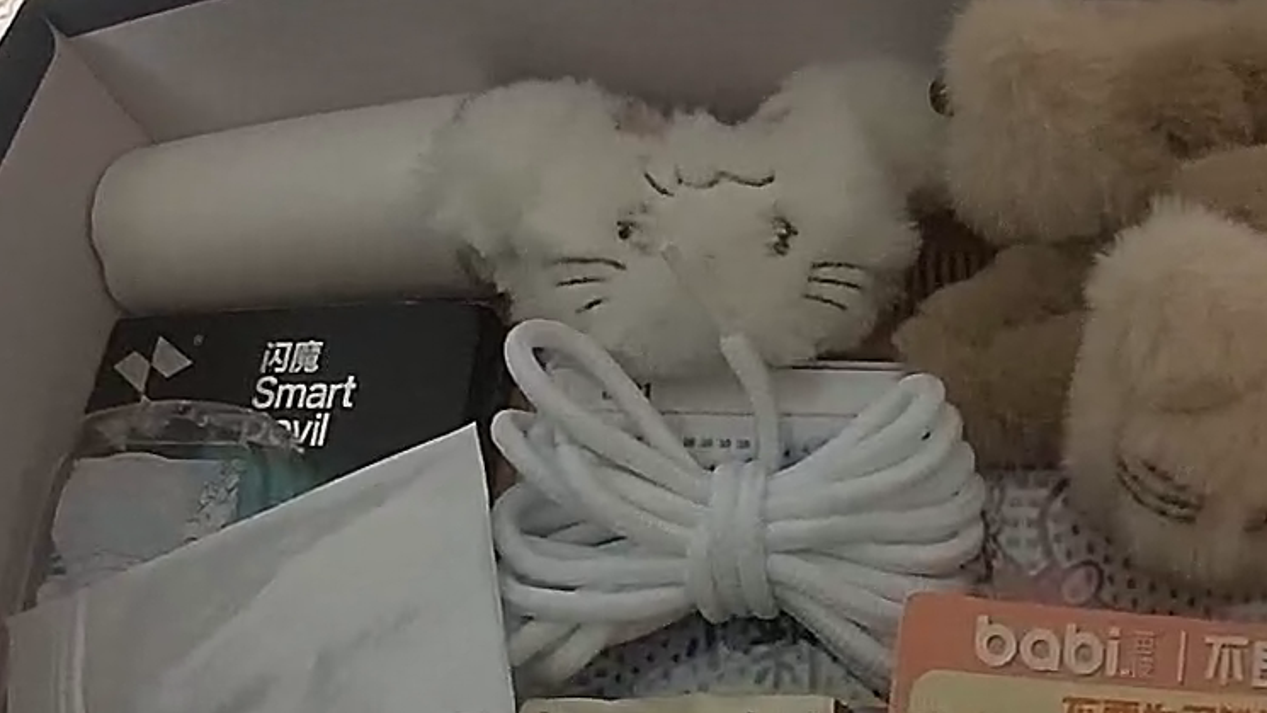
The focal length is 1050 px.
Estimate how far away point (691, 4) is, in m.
0.182
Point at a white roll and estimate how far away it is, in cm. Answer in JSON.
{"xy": [254, 196], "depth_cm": 20.5}
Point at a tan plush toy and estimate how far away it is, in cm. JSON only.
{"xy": [1223, 315], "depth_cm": 11.9}
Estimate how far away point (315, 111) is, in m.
0.214
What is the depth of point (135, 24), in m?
0.192
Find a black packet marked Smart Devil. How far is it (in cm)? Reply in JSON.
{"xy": [322, 375], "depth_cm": 20.5}
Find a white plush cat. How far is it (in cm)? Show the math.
Pixel: (696, 213)
Edge pixels: (452, 238), (912, 211)
Size in pixels = sqrt((912 - 452)**2 + (238 - 211)**2) = 461 px
Real size ~ 8.4 cm
Depth = focal length * real size / size in pixels = 1050 * 8.4 / 461 = 19.1 cm
